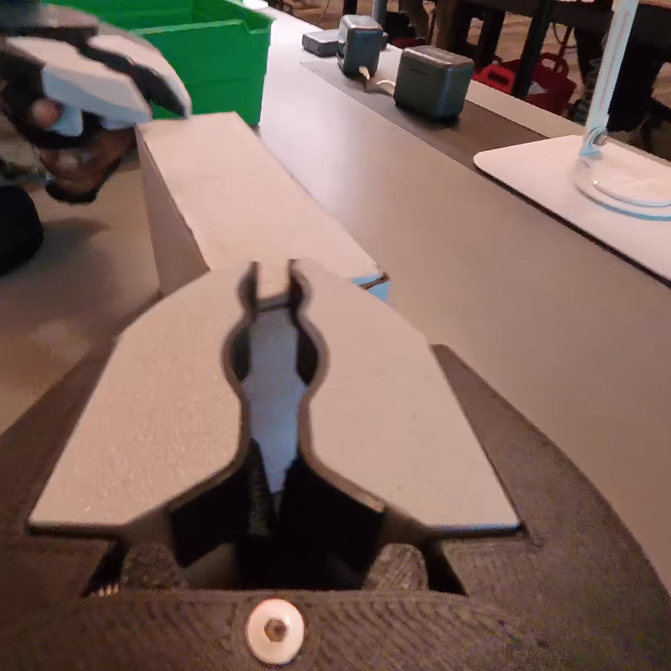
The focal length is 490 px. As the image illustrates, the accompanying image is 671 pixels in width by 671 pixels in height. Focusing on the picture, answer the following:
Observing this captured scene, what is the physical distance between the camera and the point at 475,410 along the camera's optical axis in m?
0.087

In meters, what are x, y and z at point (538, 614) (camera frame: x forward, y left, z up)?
(0.062, -0.022, -0.031)

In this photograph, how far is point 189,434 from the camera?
76 millimetres

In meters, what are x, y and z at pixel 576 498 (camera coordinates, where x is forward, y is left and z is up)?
(0.075, -0.032, -0.022)

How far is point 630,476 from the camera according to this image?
0.791 feet

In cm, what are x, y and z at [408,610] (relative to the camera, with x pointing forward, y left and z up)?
(5.6, -0.7, -2.8)

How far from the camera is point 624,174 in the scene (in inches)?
17.96

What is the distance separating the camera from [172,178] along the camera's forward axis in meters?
0.190

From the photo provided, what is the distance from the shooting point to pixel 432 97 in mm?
528

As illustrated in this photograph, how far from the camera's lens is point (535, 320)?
0.312 metres

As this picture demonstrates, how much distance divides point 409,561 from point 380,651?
13mm

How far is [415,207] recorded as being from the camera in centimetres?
40.0

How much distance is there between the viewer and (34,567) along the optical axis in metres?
0.057
